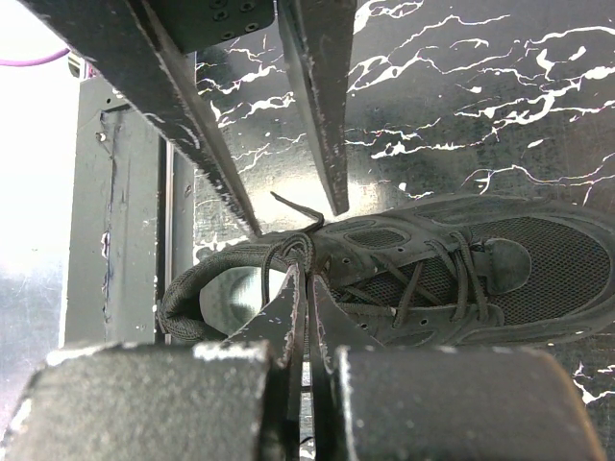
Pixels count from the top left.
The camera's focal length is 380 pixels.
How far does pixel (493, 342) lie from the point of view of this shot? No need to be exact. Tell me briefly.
About 0.21 m from the camera.
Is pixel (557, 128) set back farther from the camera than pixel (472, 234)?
yep
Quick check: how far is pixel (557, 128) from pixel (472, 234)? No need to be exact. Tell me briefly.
Somewhere around 0.12 m.
